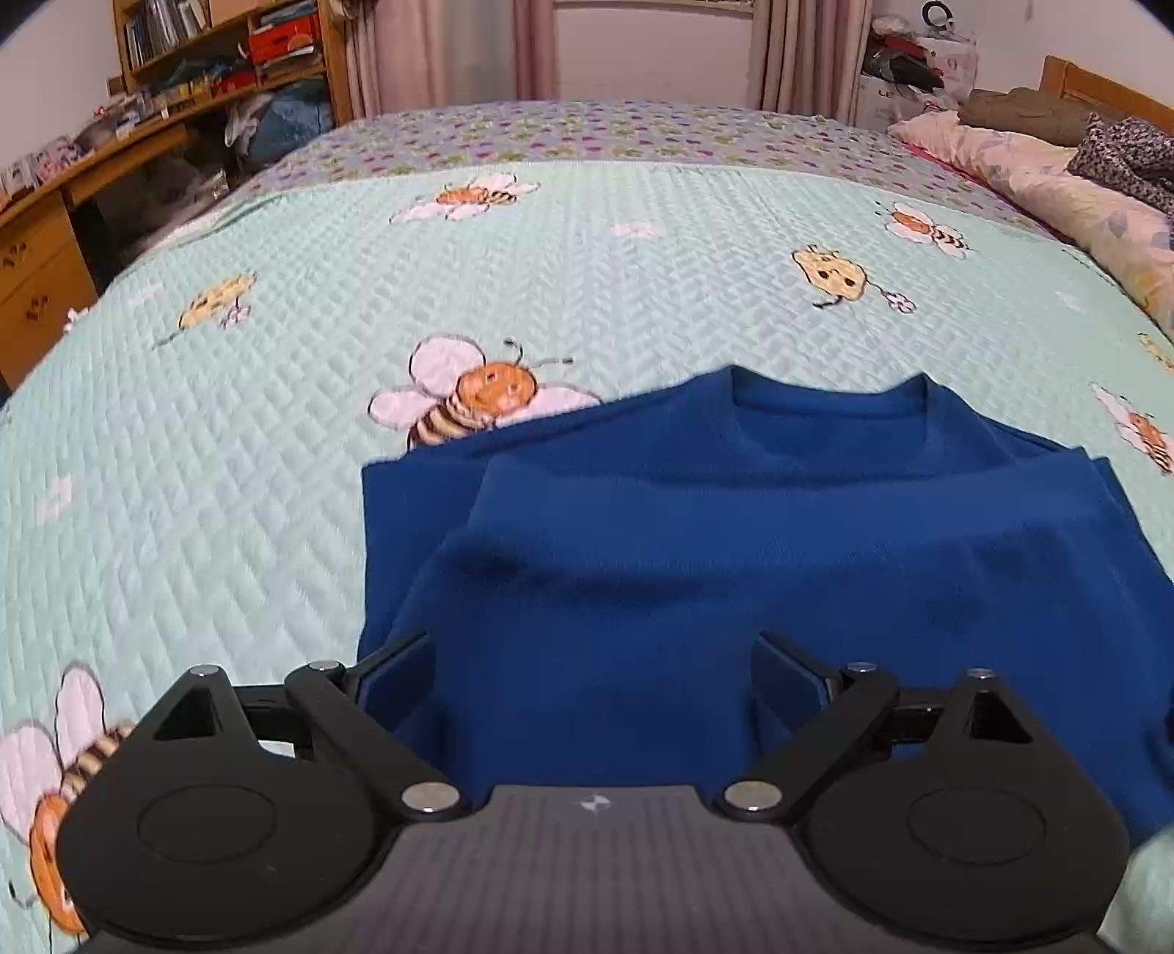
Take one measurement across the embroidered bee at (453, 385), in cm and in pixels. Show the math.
Real span ≈ 12.0 cm
Opposite edges: (368, 407), (562, 358)
Span in the image = √((562 - 368)² + (407 - 358)²) = 200 px
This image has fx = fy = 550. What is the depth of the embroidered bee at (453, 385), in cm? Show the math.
Depth = focal length · real span / span in the image = 550 · 12.0 / 200 = 33.0 cm
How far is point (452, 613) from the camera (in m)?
0.187
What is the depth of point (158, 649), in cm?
19.3
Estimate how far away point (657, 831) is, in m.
0.052
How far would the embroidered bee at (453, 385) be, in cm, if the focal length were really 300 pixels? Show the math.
Depth = focal length · real span / span in the image = 300 · 12.0 / 200 = 18.0 cm
